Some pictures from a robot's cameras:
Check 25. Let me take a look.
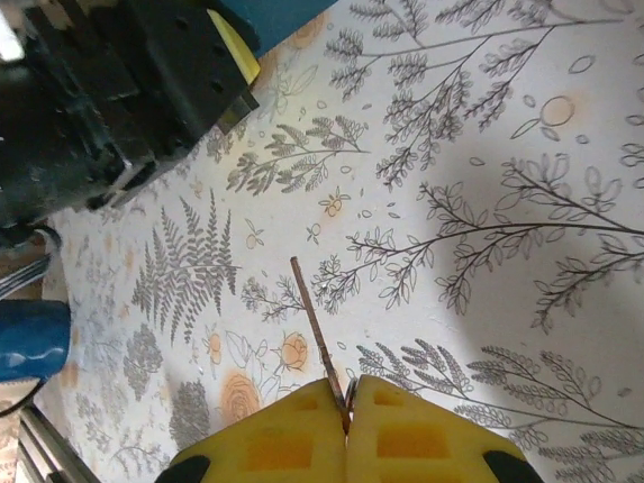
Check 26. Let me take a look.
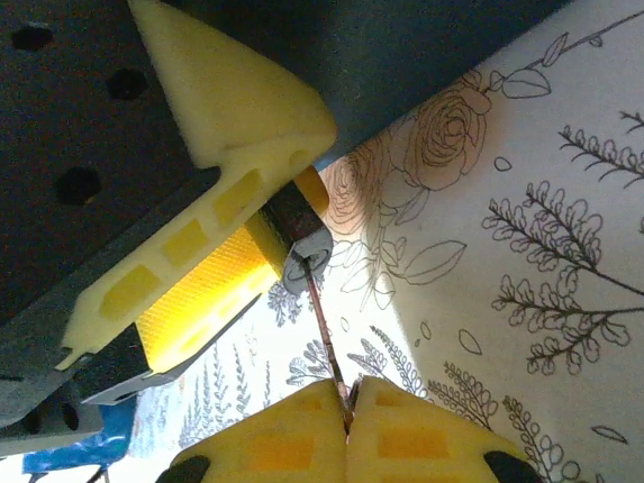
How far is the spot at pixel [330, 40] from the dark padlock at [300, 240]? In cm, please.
4.4 cm
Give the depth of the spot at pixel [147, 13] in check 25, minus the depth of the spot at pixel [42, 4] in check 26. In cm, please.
9.9 cm
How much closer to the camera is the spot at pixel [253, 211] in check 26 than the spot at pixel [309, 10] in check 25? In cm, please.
12.3 cm
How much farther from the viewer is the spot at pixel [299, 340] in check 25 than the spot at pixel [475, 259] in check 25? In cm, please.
6.2 cm
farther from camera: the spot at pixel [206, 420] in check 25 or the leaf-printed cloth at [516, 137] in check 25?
the spot at pixel [206, 420] in check 25
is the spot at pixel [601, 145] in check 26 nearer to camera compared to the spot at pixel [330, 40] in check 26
yes
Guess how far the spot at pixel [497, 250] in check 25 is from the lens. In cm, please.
13.6 cm
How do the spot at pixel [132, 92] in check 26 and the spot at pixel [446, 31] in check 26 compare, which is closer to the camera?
the spot at pixel [132, 92] in check 26
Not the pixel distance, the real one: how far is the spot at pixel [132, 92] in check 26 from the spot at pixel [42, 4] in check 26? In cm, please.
2.0 cm
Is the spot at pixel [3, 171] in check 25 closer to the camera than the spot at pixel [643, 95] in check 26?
no
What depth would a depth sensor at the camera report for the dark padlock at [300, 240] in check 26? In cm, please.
8.6 cm
